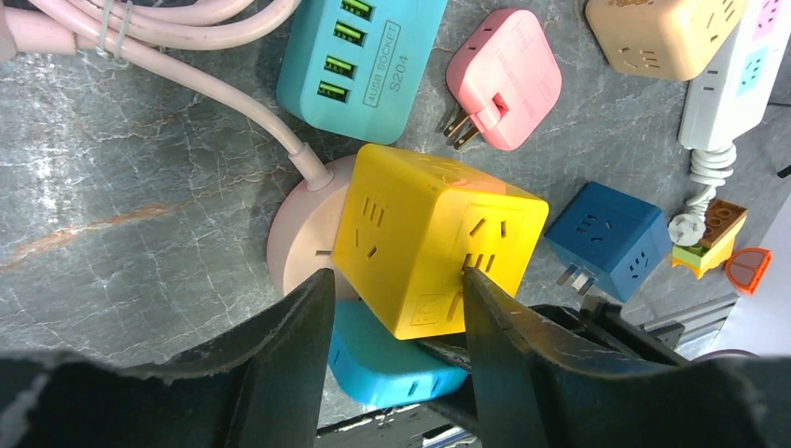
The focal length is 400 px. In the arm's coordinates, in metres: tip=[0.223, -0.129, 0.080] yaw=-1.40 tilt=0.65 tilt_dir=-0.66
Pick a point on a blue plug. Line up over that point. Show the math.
Blue plug: at (388, 375)
Going straight down, the gripper lands at: (396, 275)
Error right in the picture ≈ -0.009 m
Error up in the picture ≈ -0.039 m
Picture right, in the arm's axes = (cos(yaw), sin(yaw)) = (cos(-1.40), sin(-1.40)) = (0.170, -0.985)
Picture up, in the arm's axes = (-sin(yaw), cos(yaw)) = (0.985, 0.170)
Move = error right × picture right + error up × picture up = -0.009 × (0.170, -0.985) + (-0.039) × (0.985, 0.170) = (-0.040, 0.002) m
New position = tip + move = (0.223, -0.129) + (-0.040, 0.002) = (0.183, -0.127) m
Length of the move = √((-0.040)² + 0.002²) = 0.040 m
Lined up already (within 0.02 m)? 0.040 ≥ 0.02, so no
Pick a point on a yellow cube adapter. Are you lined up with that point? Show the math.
Yellow cube adapter: at (435, 218)
Going straight down, the gripper lands at: (396, 275)
Error right in the picture ≈ 0.007 m
Error up in the picture ≈ 0.027 m
Picture right, in the arm's axes = (cos(yaw), sin(yaw)) = (cos(-1.40), sin(-1.40)) = (0.170, -0.985)
Picture up, in the arm's axes = (-sin(yaw), cos(yaw)) = (0.985, 0.170)
Move = error right × picture right + error up × picture up = 0.007 × (0.170, -0.985) + 0.027 × (0.985, 0.170) = (0.028, -0.002) m
New position = tip + move = (0.223, -0.129) + (0.028, -0.002) = (0.251, -0.131) m
Length of the move = √(0.028² + (-0.002)²) = 0.028 m
Lined up (within 0.02 m)? 0.028 ≥ 0.02, so no
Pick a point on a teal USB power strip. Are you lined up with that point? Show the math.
Teal USB power strip: at (361, 41)
Going straight down, the gripper lands at: (396, 275)
Error right in the picture ≈ 0.009 m (measured parallel to the ground, though from here the point appears left of the landing spot)
Error up in the picture ≈ 0.078 m
Picture right, in the arm's axes = (cos(yaw), sin(yaw)) = (cos(-1.40), sin(-1.40)) = (0.170, -0.985)
Picture up, in the arm's axes = (-sin(yaw), cos(yaw)) = (0.985, 0.170)
Move = error right × picture right + error up × picture up = 0.009 × (0.170, -0.985) + 0.078 × (0.985, 0.170) = (0.078, 0.004) m
New position = tip + move = (0.223, -0.129) + (0.078, 0.004) = (0.301, -0.125) m
Length of the move = √(0.078² + 0.004²) = 0.078 m
Lined up (within 0.02 m)? 0.078 ≥ 0.02, so no
